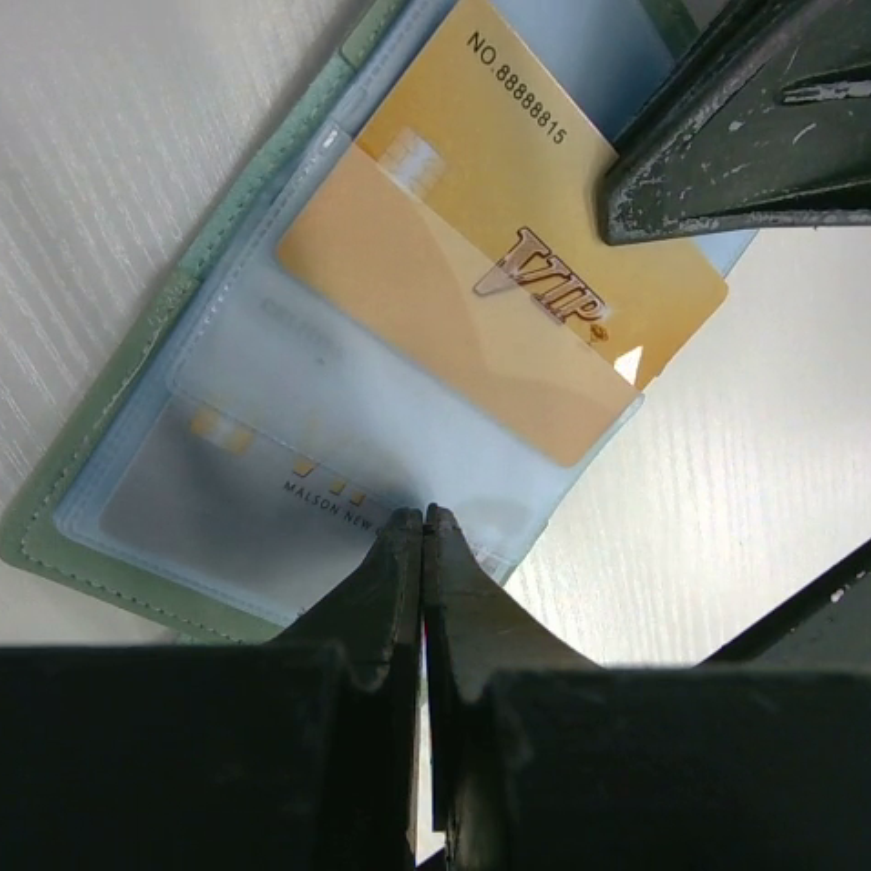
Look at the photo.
The gripper needs to line up with the gold card; what side-to-side move does that take, in centimeters? Answer in JSON. Count right as positive.
Answer: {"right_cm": 0.4}
The gold card — depth, in centimeters? Answer in JSON.
Answer: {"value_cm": 13.1}
